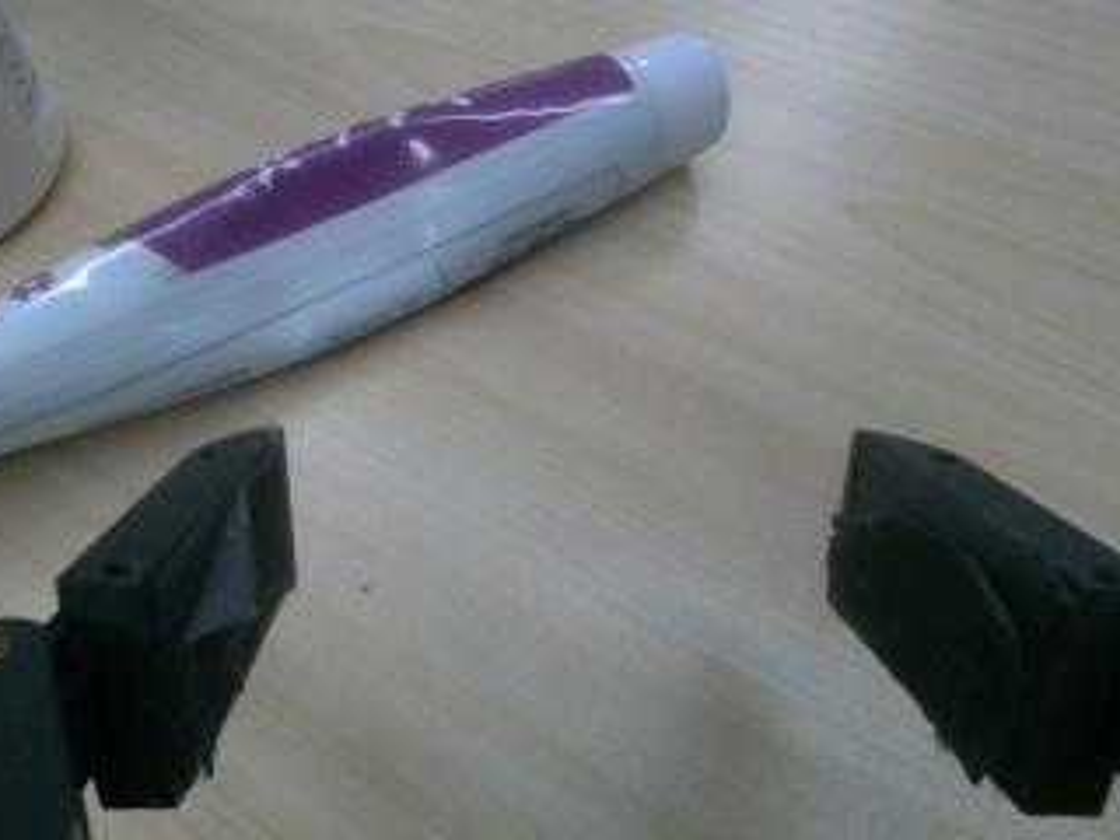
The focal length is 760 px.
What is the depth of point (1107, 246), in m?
0.175
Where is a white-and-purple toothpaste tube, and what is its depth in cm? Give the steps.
Location: (348, 232)
Endpoints: (198, 194), (274, 370)
Size in pixels = sqrt((274 - 198)^2 + (370 - 194)^2) = 192 px
True size ≈ 3.6 cm
Distance = focal length * true size / size in pixels = 760 * 3.6 / 192 = 14.2 cm
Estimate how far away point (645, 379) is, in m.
0.158
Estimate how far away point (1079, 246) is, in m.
0.175
